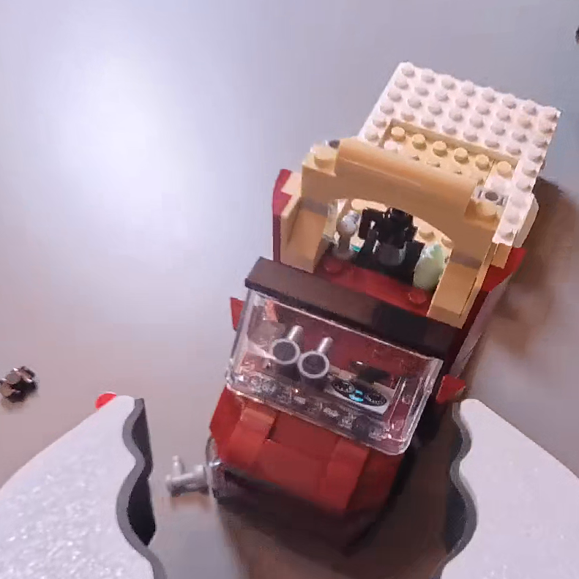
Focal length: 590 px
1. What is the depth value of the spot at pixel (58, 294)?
Looks like 21.2 cm.
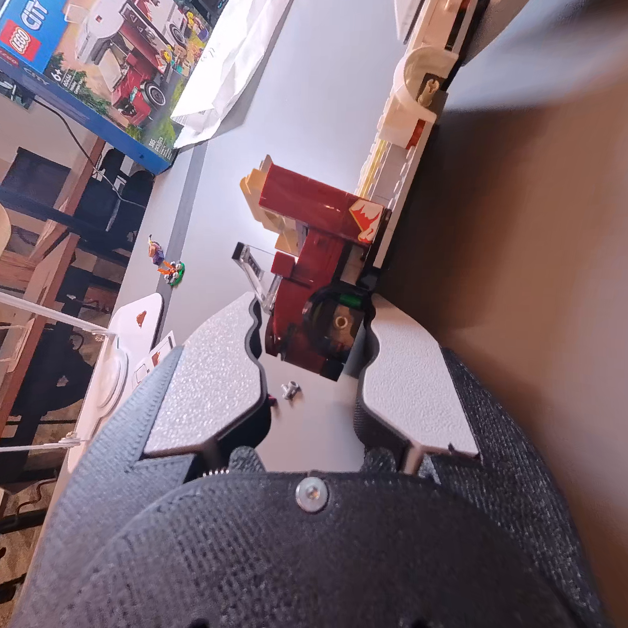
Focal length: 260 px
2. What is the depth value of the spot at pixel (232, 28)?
Looks like 39.0 cm.
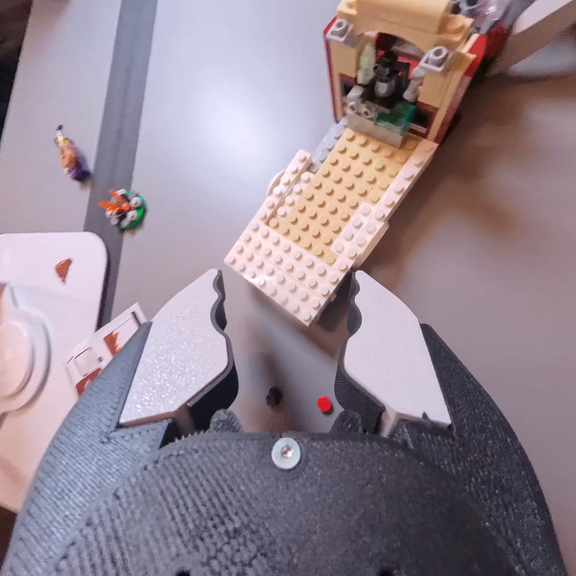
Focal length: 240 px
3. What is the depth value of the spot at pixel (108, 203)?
Looks like 18.9 cm.
